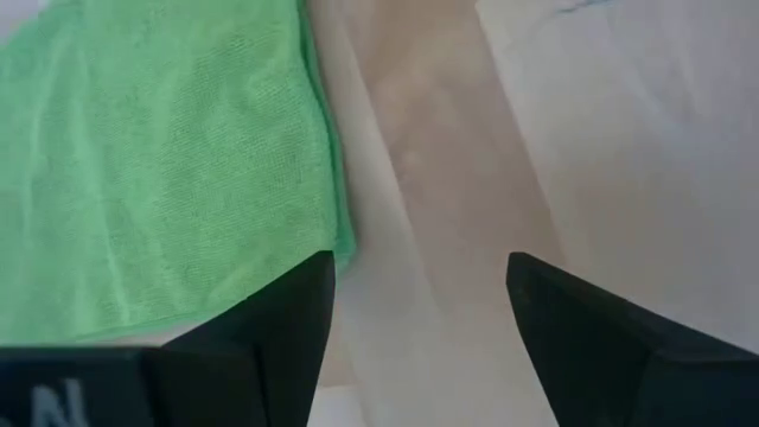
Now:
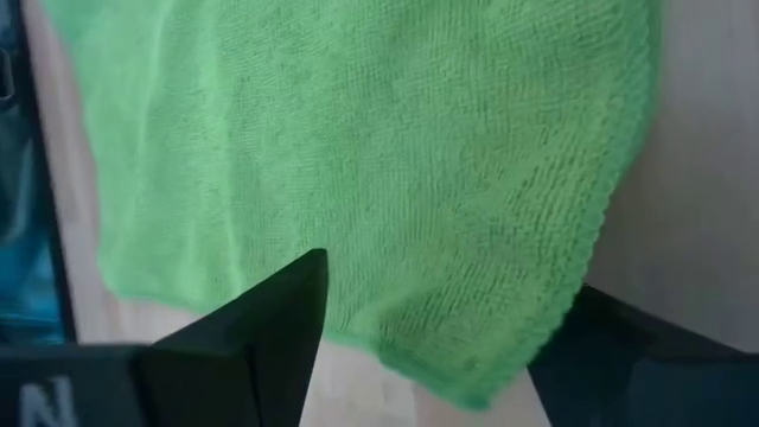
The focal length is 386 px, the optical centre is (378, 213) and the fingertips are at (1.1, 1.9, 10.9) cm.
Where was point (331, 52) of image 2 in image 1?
[165, 119]
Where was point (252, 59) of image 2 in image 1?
[113, 132]
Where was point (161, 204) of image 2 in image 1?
[51, 255]
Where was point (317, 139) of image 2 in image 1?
[165, 179]
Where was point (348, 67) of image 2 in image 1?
[175, 127]
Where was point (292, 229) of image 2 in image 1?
[159, 247]
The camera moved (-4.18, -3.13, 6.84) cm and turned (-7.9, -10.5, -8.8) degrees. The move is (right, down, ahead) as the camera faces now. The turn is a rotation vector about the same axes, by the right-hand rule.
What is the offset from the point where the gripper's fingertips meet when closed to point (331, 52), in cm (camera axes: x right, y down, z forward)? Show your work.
Match in image 1: (165, 119)
Lens distortion: small
Corrected for the turn = (165, 119) rotated by (7.9, 10.5, 8.8) degrees = (262, 44)
Disparity in x = 262 − 331 = -69 px
Pixels from centre = 262 − 378 = -116 px
Depth = (focal length × move right − pixels from centre × move ahead) ÷ disparity = (386 × (-4.18) − (-116) × 6.84) ÷ (-69) = (-1613.48 − (-793.44)) ÷ (-69) = -820.04 ÷ (-69) = 11.9 cm
Right of the camera = (x − centre x) × depth ÷ focal length = (331 − 378) × 11.9 ÷ 386 = -1.4 cm
Down from the camera = (y − centre y) × depth ÷ focal length = (52 − 213) × 11.9 ÷ 386 = -5.0 cm
From the fingertips = (right, down, depth) − fingertips = (-1.4, -5.0, 11.9) − (1.1, 1.9, 10.9) = (-2.5, -6.9, 1.0) cm
Would the fingertips close on that exact spot? no
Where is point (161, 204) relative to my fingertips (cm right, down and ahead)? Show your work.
Match in image 1: (51, 255)
Lens distortion: small
Corrected for the turn = (51, 255) rotated by (7.9, 10.5, 8.8) degrees = (158, 160)
Disparity in y = 160 − 204 = -44 px
Pixels from centre = 160 − 213 = -53 px
Depth = (focal length × move down − pixels from centre × move ahead) ÷ disparity = (386 × (-3.13) − (-53) × 6.84) ÷ (-44) = (-1208.18 − (-362.52)) ÷ (-44) = -845.66 ÷ (-44) = 19.2 cm
Right of the camera = (x − centre x) × depth ÷ focal length = (161 − 378) × 19.2 ÷ 386 = -10.8 cm
Down from the camera = (y − centre y) × depth ÷ focal length = (204 − 213) × 19.2 ÷ 386 = -0.4 cm
From the fingertips = (right, down, depth) − fingertips = (-10.8, -0.4, 19.2) − (1.1, 1.9, 10.9) = (-11.9, -2.3, 8.3) cm
Would the fingertips close on that exact spot? no
